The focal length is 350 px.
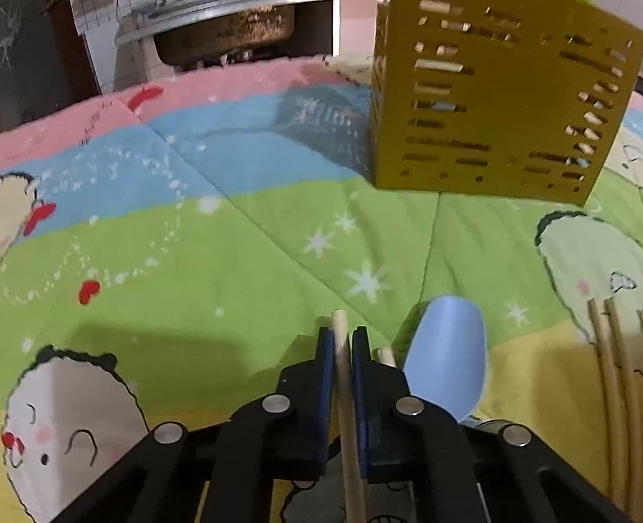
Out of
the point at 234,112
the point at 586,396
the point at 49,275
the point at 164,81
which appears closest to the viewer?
the point at 586,396

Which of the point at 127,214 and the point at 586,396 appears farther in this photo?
the point at 127,214

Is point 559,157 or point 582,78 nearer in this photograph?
point 582,78

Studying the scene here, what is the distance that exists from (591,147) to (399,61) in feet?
0.438

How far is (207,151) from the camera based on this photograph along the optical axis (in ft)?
0.705

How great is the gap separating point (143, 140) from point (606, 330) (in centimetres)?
32.3

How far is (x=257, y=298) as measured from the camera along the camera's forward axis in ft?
0.489

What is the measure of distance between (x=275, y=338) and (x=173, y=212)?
0.320 ft

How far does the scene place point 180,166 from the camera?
0.676 ft

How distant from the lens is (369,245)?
165mm

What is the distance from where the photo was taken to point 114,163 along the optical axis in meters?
0.215

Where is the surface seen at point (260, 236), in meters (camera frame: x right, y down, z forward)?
(-0.030, -0.012, 0.170)

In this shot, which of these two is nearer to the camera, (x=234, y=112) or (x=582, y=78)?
(x=582, y=78)

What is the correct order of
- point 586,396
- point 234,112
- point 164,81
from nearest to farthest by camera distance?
point 586,396
point 234,112
point 164,81

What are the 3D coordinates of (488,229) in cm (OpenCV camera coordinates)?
(8.8, -1.7, 16.7)

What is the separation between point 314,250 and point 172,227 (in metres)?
0.079

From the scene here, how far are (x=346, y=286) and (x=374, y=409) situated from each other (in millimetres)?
78

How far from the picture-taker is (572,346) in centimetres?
12.3

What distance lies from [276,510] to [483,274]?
0.133 metres

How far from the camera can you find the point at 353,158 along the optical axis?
207mm

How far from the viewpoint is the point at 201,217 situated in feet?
0.586

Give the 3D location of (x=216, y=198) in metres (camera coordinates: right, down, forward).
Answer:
(-0.060, -0.035, 0.187)

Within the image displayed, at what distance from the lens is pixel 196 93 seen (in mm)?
269
